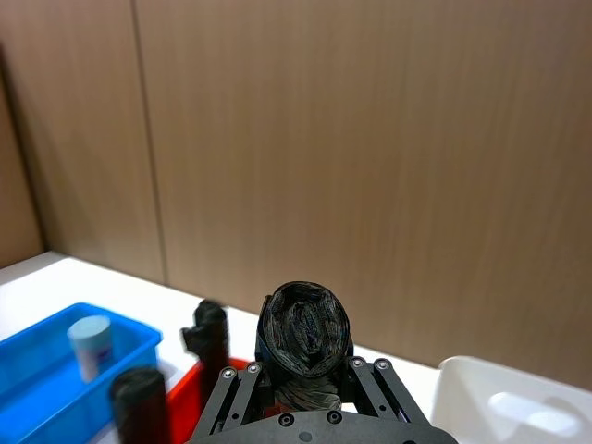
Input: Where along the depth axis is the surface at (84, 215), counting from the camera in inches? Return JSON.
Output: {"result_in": 31.0}
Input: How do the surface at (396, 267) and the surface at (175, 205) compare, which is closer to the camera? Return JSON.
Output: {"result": "surface at (396, 267)"}
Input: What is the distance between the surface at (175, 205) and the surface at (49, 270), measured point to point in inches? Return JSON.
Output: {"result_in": 14.7}
